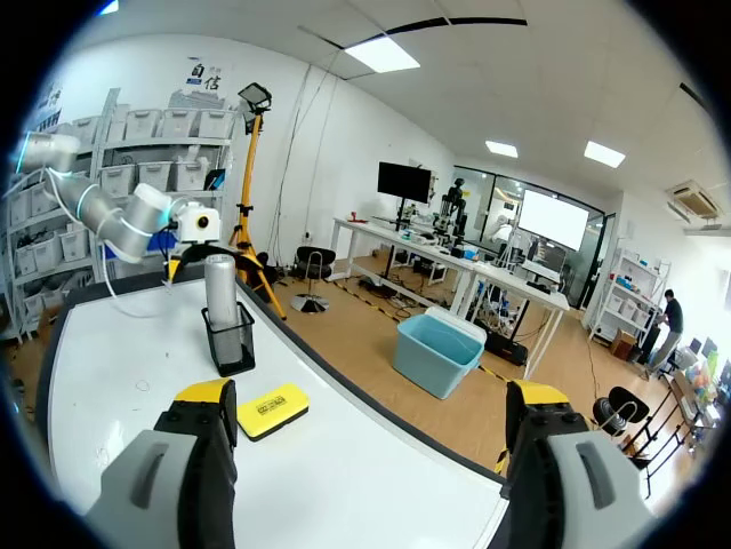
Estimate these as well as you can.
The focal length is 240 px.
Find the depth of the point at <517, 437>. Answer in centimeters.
5.9 cm

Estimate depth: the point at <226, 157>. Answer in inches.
61.8 in

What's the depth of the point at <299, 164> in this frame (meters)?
2.533 m

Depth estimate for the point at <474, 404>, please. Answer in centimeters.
134.4 cm

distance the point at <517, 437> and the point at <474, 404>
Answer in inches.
64.1 in

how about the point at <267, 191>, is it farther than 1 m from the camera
yes

